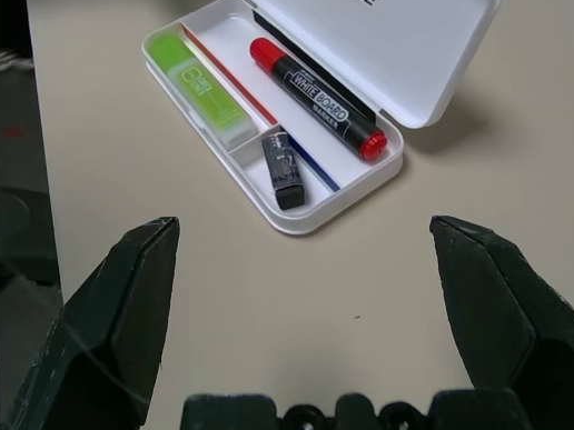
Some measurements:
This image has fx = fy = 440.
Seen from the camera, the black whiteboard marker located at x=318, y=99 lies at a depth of 26.1 centimeters.
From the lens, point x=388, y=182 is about 24.7 centimeters away.
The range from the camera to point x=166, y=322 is 10.8 centimeters.
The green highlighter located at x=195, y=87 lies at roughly 28.3 centimeters from the camera.
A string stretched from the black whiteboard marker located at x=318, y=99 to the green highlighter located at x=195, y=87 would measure 8.3 centimeters.
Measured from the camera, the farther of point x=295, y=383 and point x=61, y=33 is point x=61, y=33.
